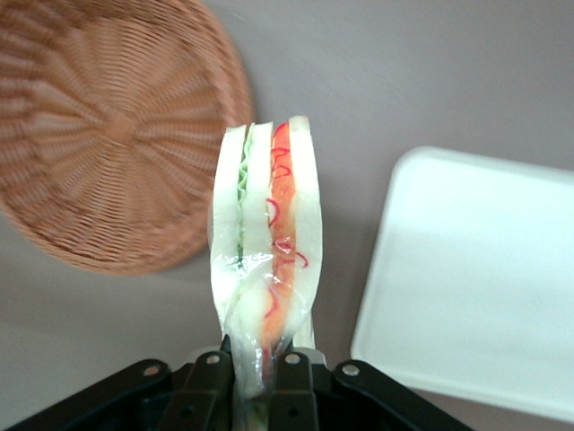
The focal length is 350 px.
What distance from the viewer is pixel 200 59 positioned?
0.338 metres

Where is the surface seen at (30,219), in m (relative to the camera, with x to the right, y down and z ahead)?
(-0.272, -0.001, 0.363)

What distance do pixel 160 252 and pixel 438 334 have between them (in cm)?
31.7

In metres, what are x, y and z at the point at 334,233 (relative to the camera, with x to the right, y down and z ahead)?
(0.050, 0.015, 0.383)

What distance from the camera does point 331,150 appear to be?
36.4cm

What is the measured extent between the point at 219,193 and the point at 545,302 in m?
0.385

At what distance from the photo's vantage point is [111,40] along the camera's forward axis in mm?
349

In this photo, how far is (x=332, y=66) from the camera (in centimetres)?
34.6

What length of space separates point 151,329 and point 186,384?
14.52 inches

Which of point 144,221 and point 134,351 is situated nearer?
point 144,221

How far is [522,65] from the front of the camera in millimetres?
330

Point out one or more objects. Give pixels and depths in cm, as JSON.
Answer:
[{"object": "wrapped sandwich", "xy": [266, 238], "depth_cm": 15.4}, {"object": "reddish-brown wicker basket", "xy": [99, 135], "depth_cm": 37.2}, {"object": "cream tray", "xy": [474, 278], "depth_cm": 37.5}]

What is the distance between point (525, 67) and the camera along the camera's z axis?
1.083 feet

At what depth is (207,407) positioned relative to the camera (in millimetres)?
87

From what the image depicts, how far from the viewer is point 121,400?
0.315ft

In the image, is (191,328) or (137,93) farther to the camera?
(191,328)

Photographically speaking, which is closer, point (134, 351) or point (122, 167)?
point (122, 167)

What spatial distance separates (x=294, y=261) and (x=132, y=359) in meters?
0.392
